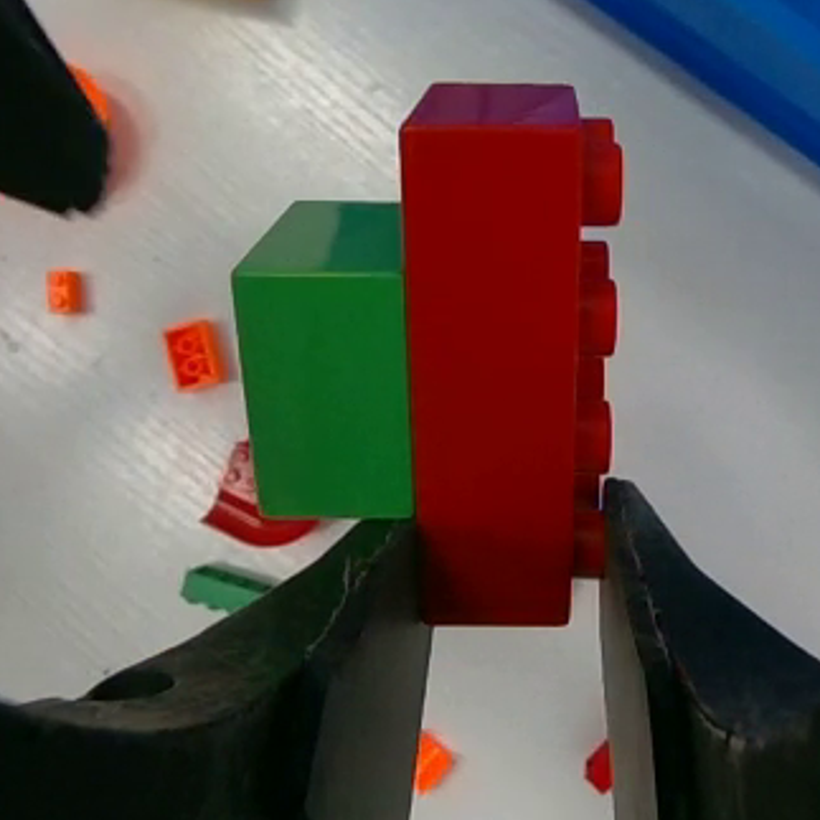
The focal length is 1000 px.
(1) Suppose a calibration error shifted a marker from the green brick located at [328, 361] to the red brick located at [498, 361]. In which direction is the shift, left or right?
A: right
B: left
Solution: A: right
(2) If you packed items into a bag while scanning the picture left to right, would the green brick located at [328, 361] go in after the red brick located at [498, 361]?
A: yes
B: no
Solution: B: no
